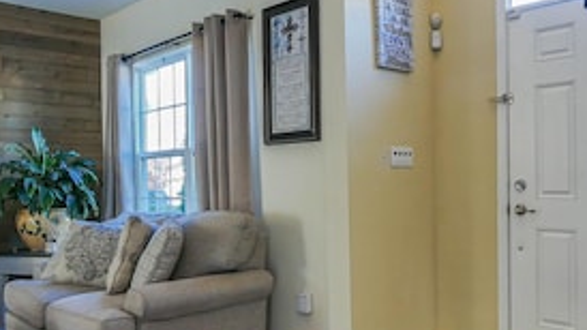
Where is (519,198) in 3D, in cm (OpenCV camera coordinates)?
(120, 18, 293)

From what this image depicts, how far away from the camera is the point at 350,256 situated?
291 centimetres

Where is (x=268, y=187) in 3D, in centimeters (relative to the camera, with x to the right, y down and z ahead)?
(-14, 15, 373)

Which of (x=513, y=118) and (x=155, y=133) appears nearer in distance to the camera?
(x=513, y=118)

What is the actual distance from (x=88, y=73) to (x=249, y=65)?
2.36 metres

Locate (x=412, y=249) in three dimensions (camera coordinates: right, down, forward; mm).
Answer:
(689, 487, 3205)

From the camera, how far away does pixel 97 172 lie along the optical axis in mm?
5576

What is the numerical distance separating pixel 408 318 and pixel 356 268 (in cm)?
50

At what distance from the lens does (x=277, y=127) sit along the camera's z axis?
11.8 feet

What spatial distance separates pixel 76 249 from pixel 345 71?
214cm

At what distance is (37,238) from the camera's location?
484 cm

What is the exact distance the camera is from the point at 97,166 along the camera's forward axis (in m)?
5.60

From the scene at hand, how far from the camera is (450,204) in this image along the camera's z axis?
3.26 m

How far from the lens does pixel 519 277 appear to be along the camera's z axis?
2928 mm

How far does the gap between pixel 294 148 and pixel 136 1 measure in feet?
7.94

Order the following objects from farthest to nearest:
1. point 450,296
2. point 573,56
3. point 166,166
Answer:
point 166,166
point 450,296
point 573,56

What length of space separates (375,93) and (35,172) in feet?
9.88

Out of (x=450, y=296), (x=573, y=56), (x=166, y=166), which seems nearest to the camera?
(x=573, y=56)

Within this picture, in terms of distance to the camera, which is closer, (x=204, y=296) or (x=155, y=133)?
(x=204, y=296)

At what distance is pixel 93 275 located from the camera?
371 centimetres

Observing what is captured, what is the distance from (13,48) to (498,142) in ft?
13.6

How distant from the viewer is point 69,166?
4.94 meters

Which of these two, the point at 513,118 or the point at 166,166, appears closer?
the point at 513,118
